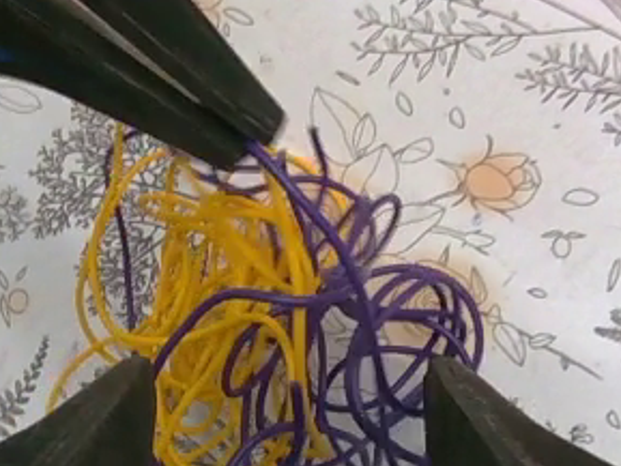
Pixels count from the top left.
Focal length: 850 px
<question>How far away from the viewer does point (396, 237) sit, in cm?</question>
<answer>23.0 centimetres.</answer>
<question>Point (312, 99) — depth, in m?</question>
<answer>0.247 metres.</answer>
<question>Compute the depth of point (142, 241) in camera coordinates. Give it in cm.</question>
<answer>24.9 centimetres.</answer>
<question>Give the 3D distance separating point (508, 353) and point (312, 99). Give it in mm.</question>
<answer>91 millimetres.</answer>
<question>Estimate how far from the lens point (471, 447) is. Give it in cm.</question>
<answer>10.9 centimetres.</answer>
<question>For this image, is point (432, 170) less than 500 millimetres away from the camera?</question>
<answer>Yep.</answer>
